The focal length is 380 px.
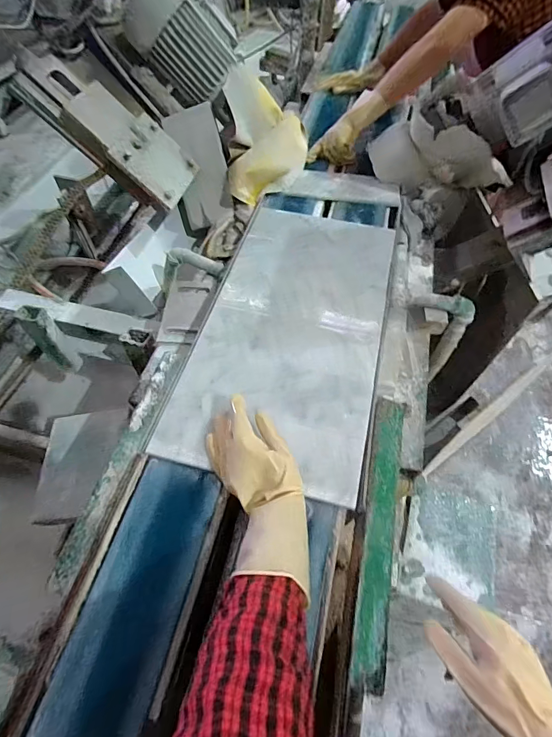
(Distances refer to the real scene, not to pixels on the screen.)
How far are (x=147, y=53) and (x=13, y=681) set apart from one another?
1047 millimetres

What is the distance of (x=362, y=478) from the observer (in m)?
0.528

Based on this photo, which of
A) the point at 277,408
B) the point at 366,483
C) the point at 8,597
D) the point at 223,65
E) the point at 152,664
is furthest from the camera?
the point at 8,597

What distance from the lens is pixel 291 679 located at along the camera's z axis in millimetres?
292

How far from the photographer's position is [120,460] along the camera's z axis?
0.550m

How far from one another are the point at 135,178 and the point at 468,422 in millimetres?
1219

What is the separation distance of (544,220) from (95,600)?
2.920 ft

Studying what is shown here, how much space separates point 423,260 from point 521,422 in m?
0.828

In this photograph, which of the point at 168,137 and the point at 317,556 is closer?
the point at 317,556

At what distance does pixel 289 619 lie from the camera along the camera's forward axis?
33.7 centimetres

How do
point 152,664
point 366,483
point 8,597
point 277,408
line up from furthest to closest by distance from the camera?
point 8,597 → point 277,408 → point 366,483 → point 152,664

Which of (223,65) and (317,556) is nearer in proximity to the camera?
(317,556)

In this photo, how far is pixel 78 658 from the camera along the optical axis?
1.370 ft

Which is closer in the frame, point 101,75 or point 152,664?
point 152,664

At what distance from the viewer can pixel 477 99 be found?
75.1cm

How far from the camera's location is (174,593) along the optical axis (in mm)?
458

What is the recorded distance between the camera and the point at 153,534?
0.494 metres

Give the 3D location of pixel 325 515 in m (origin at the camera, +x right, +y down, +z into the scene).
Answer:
(0.066, 0.195, 0.507)

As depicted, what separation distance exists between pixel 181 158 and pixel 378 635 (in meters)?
0.916

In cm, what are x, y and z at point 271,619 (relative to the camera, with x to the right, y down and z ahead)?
(-0.4, 21.7, 32.9)

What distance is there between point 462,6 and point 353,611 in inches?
40.58

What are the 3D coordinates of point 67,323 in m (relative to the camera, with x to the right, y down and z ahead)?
(-0.486, -0.104, 0.899)

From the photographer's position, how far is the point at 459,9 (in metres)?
0.726
